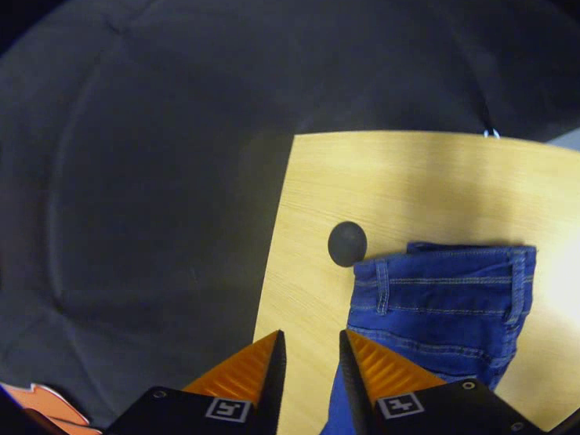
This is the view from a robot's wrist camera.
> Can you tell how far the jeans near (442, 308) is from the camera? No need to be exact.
17cm
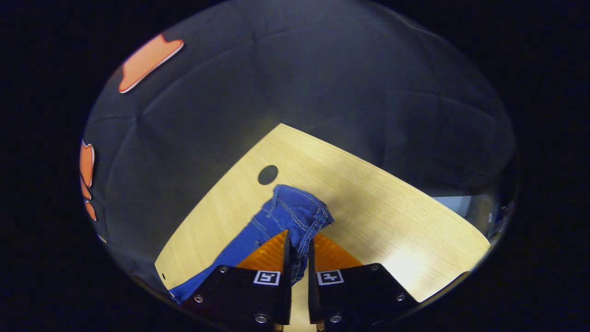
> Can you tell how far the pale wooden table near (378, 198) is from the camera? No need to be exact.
17cm
